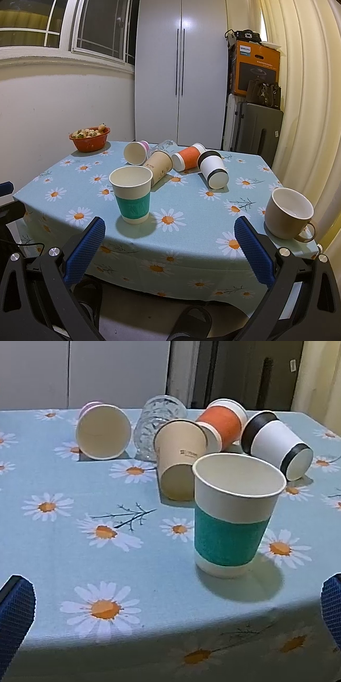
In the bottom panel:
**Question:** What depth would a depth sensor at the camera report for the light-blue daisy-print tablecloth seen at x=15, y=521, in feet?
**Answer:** 1.1 ft

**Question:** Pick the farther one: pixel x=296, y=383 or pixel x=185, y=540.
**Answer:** pixel x=296, y=383

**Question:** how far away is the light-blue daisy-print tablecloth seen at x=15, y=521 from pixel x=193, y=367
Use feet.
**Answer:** 4.6 ft

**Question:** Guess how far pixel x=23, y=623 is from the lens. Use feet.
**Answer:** 0.3 ft

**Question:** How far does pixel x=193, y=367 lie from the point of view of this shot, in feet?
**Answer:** 5.1 ft

